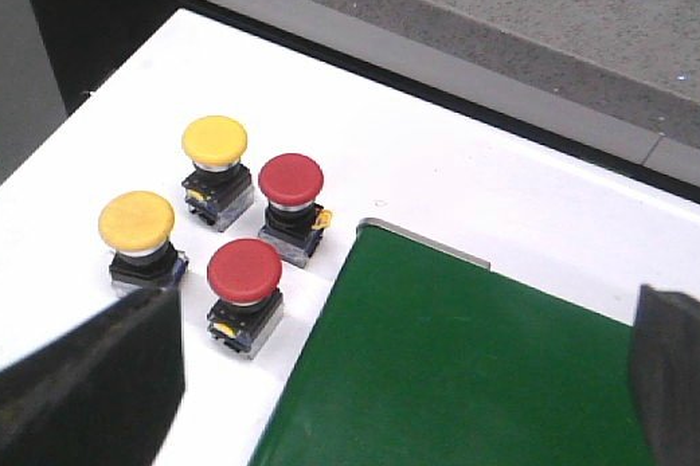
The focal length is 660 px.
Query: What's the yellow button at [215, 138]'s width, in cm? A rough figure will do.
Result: roughly 4 centimetres
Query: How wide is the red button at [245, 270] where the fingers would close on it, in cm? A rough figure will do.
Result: roughly 4 centimetres
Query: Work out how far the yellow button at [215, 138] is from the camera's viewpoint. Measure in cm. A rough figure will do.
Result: roughly 39 centimetres
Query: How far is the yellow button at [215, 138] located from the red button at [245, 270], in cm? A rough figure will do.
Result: roughly 9 centimetres
